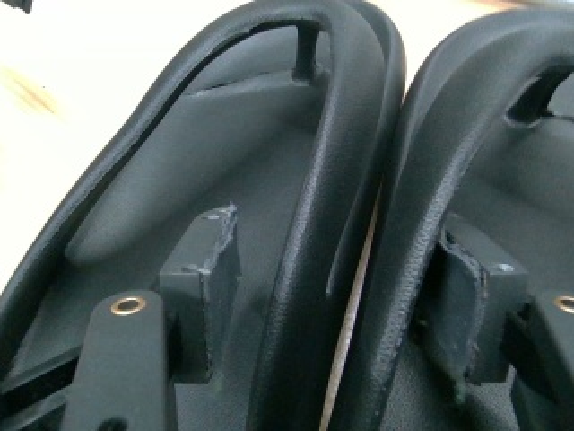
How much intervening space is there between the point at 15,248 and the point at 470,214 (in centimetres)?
19.1

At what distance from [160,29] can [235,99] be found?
0.10m

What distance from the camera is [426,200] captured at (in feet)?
0.28

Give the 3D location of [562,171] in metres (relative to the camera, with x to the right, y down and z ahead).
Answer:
(0.106, -0.017, 0.148)

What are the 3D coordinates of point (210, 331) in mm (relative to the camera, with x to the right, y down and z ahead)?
(-15, 23, 79)

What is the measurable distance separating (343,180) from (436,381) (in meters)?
0.06

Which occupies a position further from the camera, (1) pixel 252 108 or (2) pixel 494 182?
(1) pixel 252 108

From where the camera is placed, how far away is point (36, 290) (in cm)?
16.3

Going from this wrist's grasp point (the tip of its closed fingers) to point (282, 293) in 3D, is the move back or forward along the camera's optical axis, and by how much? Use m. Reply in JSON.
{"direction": "back", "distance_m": 0.031}

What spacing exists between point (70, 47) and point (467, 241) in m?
0.28

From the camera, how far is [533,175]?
0.15 m

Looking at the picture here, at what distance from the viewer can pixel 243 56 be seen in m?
0.20

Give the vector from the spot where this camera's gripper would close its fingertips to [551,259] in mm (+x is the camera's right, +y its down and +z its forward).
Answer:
(74, 8, 11)

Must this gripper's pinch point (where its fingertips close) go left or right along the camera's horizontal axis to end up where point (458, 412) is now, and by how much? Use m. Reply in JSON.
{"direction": "right", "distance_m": 0.031}

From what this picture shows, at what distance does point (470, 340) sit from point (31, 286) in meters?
0.17

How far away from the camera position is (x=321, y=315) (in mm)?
88

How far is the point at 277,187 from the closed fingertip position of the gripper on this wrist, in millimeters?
62

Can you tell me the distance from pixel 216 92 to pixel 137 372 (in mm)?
168

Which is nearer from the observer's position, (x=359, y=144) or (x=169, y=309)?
(x=169, y=309)

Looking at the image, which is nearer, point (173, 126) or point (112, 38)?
point (173, 126)

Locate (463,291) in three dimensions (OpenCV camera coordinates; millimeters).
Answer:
(36, 16, 80)

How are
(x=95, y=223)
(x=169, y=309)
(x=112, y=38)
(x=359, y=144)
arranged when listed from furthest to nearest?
(x=112, y=38)
(x=95, y=223)
(x=359, y=144)
(x=169, y=309)

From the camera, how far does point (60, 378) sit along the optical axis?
6.8 cm

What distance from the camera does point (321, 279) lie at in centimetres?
8.7

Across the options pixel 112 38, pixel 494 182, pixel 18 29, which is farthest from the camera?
pixel 18 29

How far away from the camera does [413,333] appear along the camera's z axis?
0.335 ft

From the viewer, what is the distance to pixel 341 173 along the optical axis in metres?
0.10
